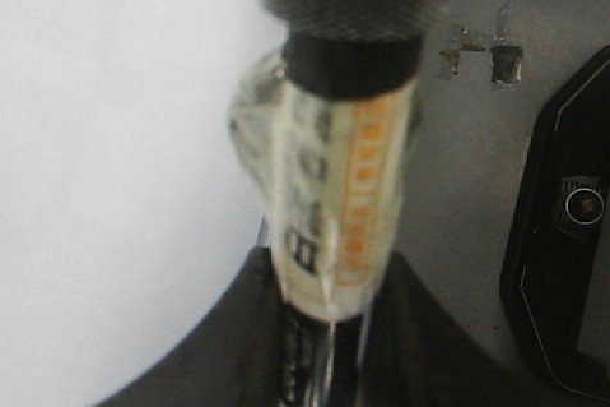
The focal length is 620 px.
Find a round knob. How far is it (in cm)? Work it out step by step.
Location: (583, 207)
Endpoints: (572, 193), (599, 220)
Span in the image = sqrt((599 - 572)^2 + (220 - 193)^2) = 38 px
Actual span: about 4.8 cm
Depth = focal length * actual span / span in the image = 620 * 4.8 / 38 = 78.3 cm
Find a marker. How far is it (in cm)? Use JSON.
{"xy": [334, 246], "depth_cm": 9.5}
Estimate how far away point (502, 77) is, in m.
1.030
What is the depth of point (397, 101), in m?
0.081
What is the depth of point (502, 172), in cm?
101.9
